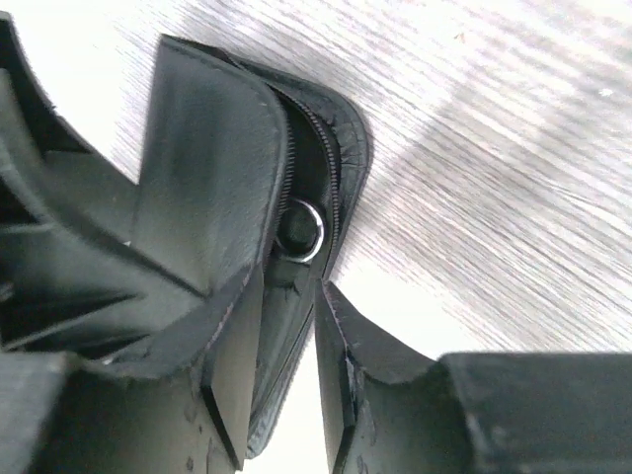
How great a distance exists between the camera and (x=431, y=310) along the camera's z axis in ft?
0.564

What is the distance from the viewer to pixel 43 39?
0.247m

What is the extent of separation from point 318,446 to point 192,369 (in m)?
0.175

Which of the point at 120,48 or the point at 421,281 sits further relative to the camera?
the point at 120,48

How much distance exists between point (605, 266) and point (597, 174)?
1.15 inches

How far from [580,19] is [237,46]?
0.126 meters

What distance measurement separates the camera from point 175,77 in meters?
0.179

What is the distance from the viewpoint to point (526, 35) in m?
0.134

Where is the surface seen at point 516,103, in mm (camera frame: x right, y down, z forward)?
(64, -43, 140)

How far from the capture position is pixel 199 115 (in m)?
0.172

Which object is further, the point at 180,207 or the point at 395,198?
the point at 180,207

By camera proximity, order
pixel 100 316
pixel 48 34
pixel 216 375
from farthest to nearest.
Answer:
pixel 48 34, pixel 100 316, pixel 216 375

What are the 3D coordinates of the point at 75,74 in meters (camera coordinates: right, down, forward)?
(-0.141, -0.095, 0.241)

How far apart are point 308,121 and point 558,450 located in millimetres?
153

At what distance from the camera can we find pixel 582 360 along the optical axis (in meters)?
0.036

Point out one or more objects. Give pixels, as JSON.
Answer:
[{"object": "small silver ring", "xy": [303, 230]}]

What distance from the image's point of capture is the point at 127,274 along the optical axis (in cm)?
14.4

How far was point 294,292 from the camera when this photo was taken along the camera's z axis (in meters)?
0.196
